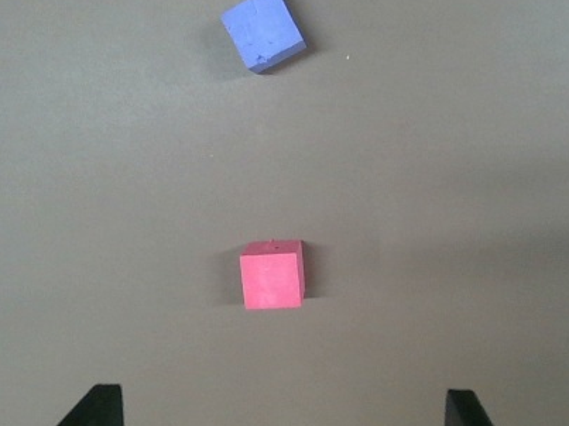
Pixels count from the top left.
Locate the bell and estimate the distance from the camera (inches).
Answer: I'd need a view that shows the bell, and this one doesn't.
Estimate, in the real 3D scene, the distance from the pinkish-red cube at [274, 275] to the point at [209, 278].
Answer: roughly 4.1 inches
